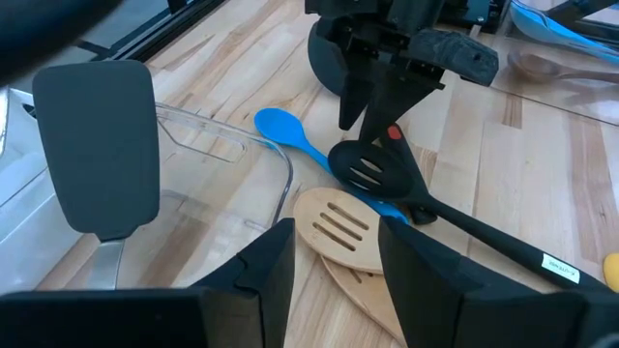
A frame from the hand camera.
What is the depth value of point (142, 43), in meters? Looks like 0.436 m.
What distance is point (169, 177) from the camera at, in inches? 12.5 in or so.
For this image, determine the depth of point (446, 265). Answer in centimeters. Estimated at 7.0 cm.
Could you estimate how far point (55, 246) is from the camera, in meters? 0.250 m, roughly.
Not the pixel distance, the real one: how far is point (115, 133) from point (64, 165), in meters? approx 0.040 m
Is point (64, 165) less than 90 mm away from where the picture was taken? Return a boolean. false
